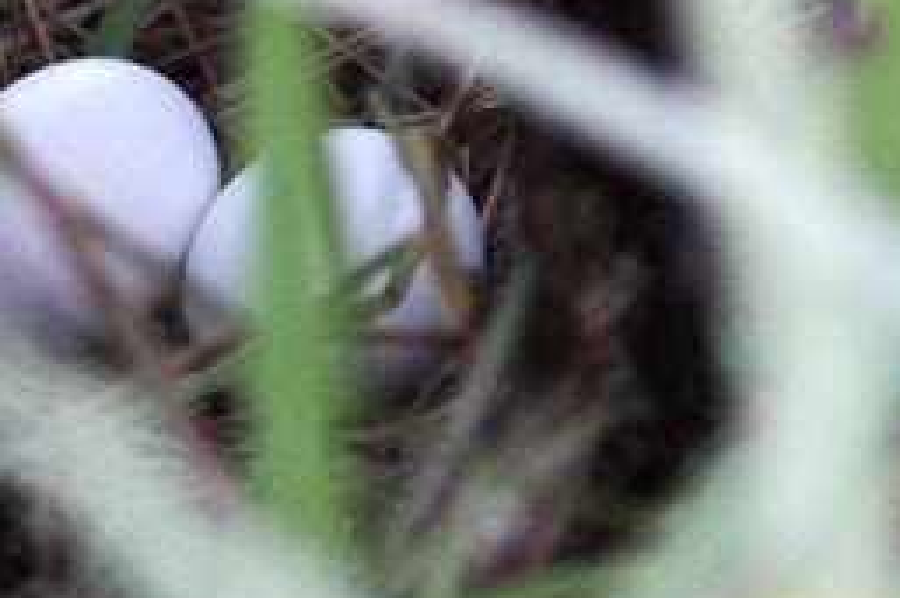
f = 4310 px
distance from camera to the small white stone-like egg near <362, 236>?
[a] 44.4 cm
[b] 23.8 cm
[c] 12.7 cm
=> a
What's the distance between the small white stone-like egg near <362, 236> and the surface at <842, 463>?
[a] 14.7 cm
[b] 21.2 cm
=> a
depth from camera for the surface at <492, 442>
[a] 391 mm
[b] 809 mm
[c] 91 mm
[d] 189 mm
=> a
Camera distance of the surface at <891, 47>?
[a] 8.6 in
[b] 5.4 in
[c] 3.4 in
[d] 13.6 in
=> d
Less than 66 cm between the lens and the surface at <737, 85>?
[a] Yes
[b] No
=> a
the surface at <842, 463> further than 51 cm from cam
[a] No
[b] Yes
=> a
